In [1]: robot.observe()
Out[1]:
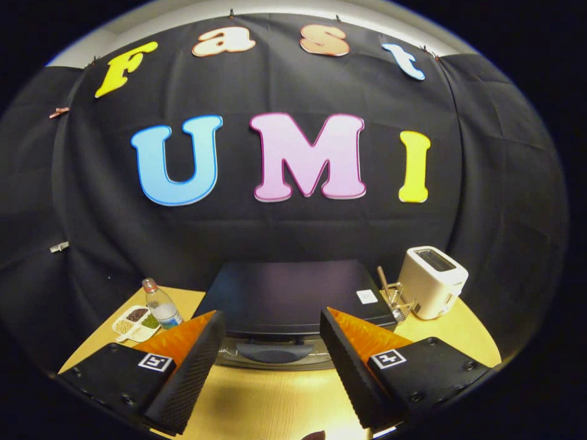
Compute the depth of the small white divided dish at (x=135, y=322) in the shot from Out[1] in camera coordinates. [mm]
That's 396 millimetres.
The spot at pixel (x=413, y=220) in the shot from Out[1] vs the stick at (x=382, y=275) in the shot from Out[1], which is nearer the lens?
The stick at (x=382, y=275) in the shot from Out[1], I think.
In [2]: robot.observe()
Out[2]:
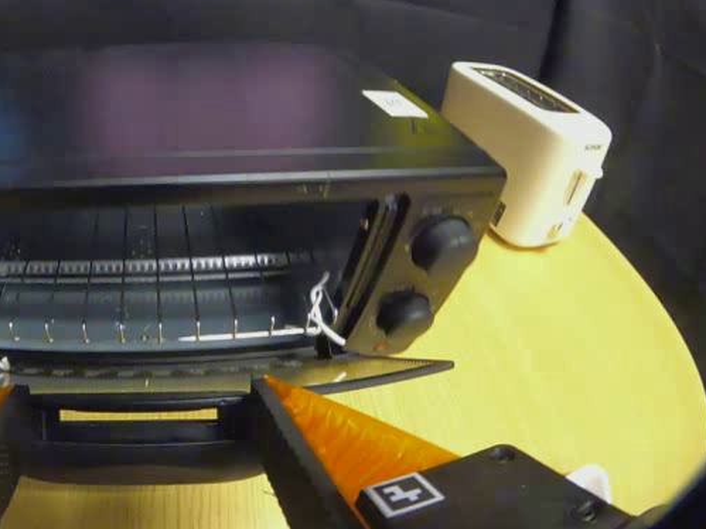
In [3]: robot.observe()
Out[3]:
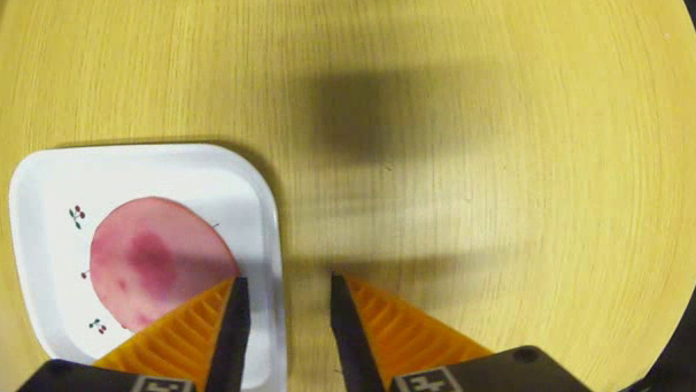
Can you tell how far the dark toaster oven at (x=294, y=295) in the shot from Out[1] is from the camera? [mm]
Estimated at 340 millimetres.
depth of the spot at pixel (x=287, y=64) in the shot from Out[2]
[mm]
About 307 millimetres from the camera.
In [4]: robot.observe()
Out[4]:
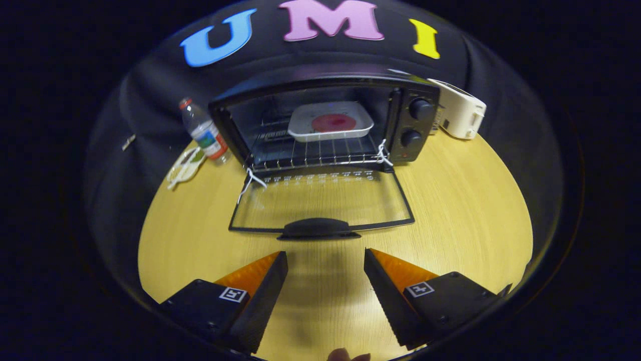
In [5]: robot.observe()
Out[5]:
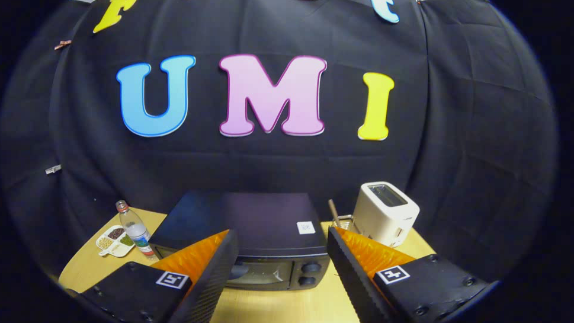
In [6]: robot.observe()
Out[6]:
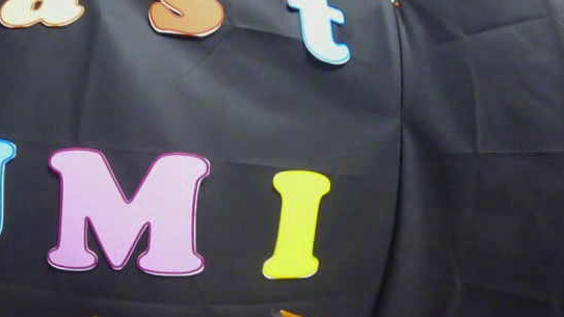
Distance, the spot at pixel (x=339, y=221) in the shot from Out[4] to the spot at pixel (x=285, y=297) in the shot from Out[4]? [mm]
Roughly 154 millimetres in a straight line.
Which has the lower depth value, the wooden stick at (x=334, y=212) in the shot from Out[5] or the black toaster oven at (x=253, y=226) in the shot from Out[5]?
It's the black toaster oven.
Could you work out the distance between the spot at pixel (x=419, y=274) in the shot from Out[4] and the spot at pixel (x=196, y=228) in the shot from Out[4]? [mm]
I'd say 372 millimetres.
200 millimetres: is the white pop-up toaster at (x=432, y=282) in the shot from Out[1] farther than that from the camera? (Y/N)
Y
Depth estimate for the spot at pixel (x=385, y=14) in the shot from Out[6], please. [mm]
Its depth is about 1117 millimetres.
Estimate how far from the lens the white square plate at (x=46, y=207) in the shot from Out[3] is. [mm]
It's about 166 millimetres away.
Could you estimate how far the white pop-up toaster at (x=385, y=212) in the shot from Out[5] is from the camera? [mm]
About 451 millimetres from the camera.
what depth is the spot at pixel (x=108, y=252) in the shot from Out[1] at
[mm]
I'd say 587 millimetres.
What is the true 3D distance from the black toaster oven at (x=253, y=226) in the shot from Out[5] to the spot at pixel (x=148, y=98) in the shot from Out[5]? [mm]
I get 651 millimetres.
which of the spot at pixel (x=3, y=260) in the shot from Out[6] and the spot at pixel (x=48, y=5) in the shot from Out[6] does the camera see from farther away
The spot at pixel (x=48, y=5) in the shot from Out[6], by depth.
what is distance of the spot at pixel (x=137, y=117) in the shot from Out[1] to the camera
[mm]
Approximately 482 millimetres.
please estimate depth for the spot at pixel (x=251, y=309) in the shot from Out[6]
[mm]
I'd estimate 793 millimetres.
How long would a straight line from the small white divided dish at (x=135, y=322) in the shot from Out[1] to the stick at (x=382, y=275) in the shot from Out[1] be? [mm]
Roughly 747 millimetres.
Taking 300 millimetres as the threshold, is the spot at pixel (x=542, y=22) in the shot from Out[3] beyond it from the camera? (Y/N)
N
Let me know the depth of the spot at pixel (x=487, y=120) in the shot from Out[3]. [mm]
164 millimetres, roughly.
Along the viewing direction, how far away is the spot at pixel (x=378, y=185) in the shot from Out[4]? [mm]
Approximately 275 millimetres.
